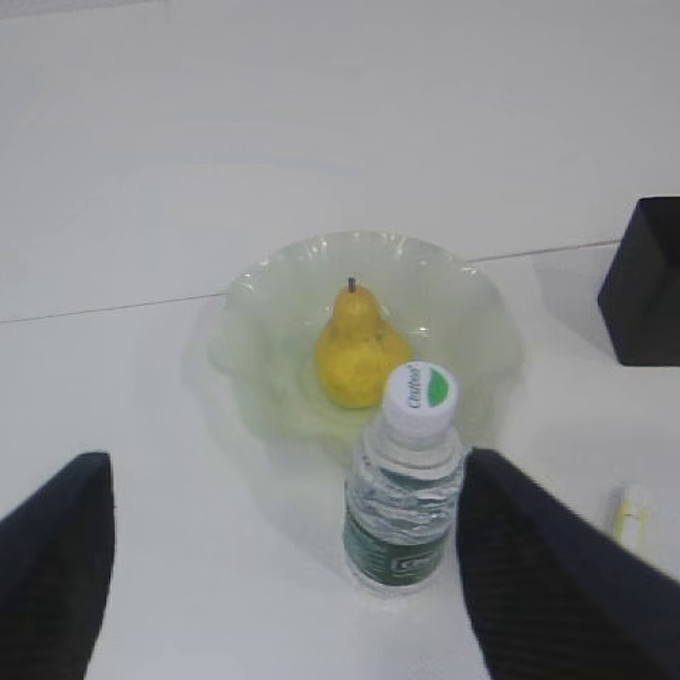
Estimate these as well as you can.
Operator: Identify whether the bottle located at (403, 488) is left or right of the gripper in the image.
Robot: Easy: right.
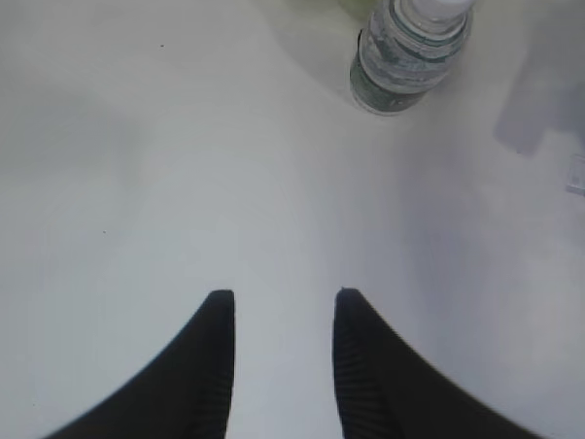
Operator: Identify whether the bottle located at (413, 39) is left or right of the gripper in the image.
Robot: Easy: right.
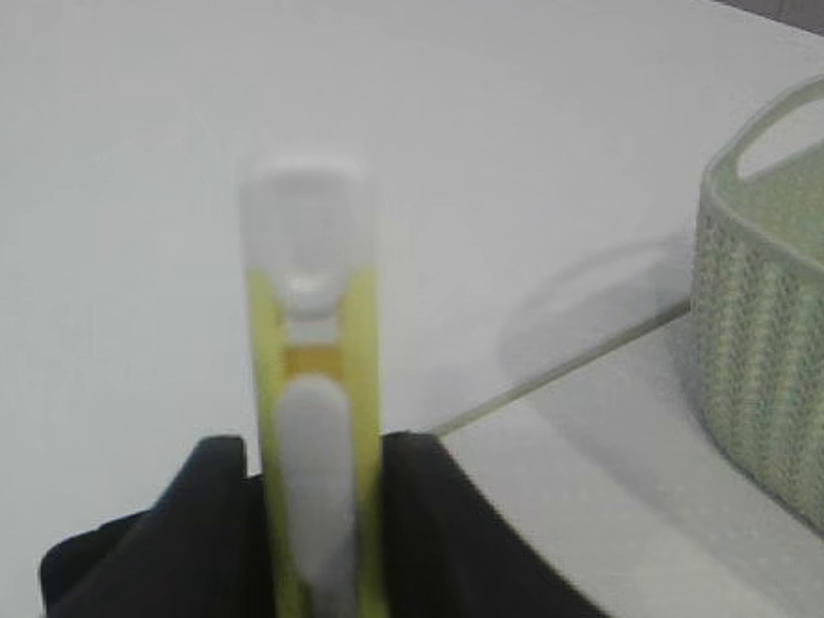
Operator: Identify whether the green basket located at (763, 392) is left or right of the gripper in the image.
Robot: Easy: right.
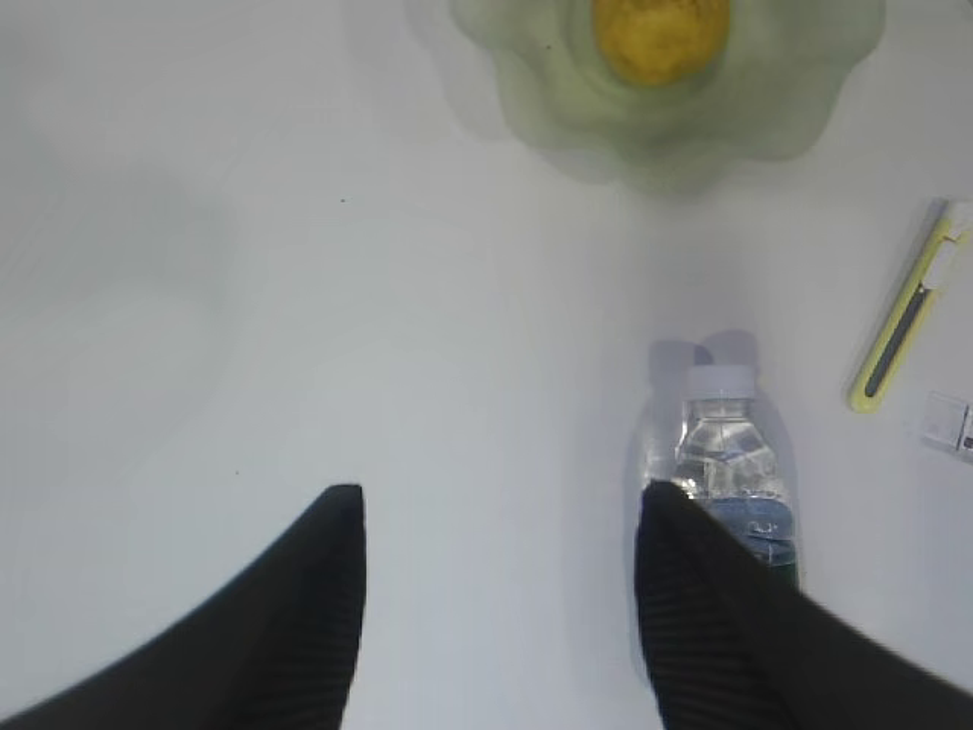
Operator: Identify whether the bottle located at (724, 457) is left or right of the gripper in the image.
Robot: Easy: right.
